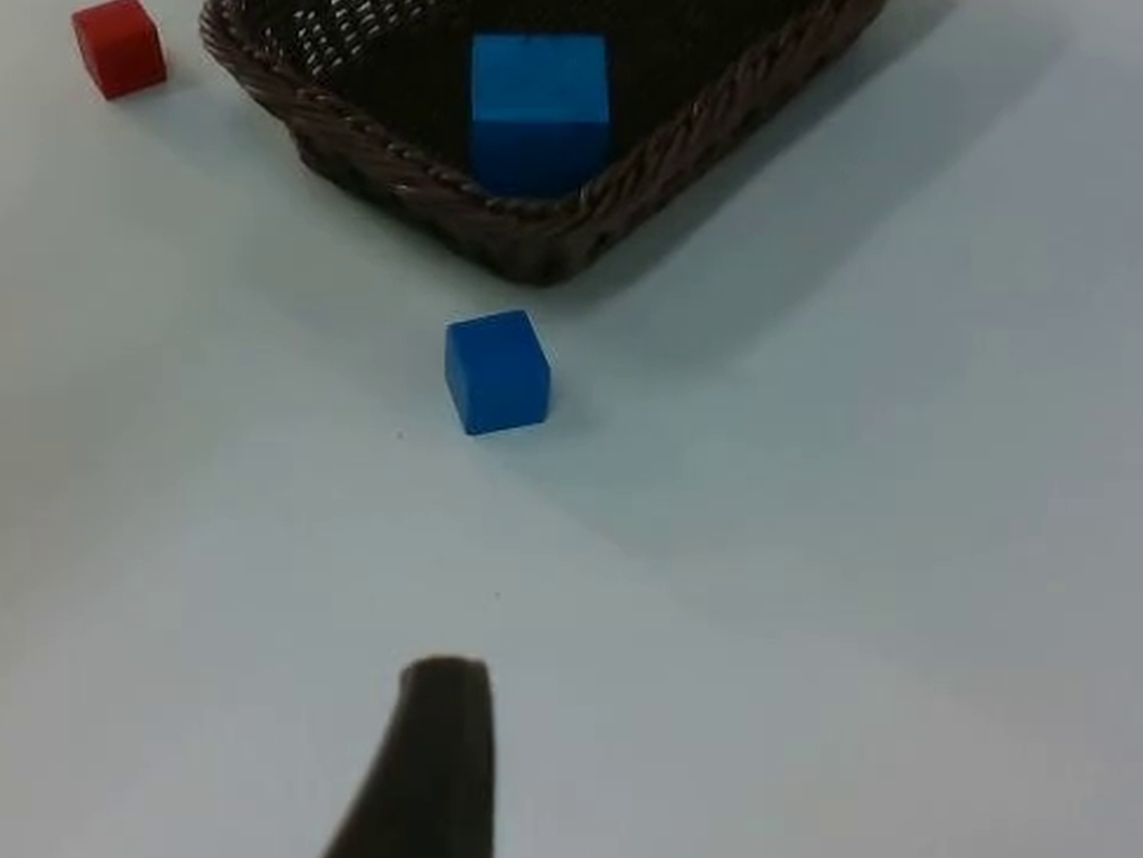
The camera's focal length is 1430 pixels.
teleop here, will the small blue block at column 497, row 374 fit between the pads at 0.68 inches open? Yes or no?
Answer:
no
Distance of the small blue block at column 497, row 374 relative to the big blue block at column 539, row 88?
Answer:
4.4 inches
In this picture, how far from the camera is the big blue block at column 539, row 88?
Answer:
20.4 inches
